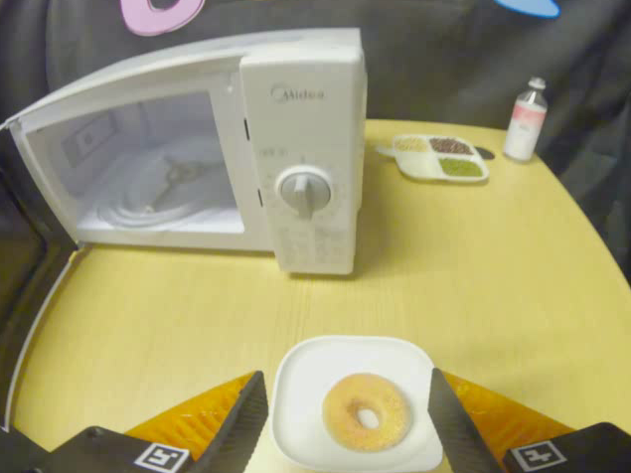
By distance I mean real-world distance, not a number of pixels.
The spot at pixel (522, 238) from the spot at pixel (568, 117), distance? Approximately 49.7 cm
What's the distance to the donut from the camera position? Approximately 22.0 cm
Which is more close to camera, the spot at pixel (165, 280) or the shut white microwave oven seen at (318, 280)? No shut white microwave oven visible
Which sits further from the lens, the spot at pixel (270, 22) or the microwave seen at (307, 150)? The spot at pixel (270, 22)
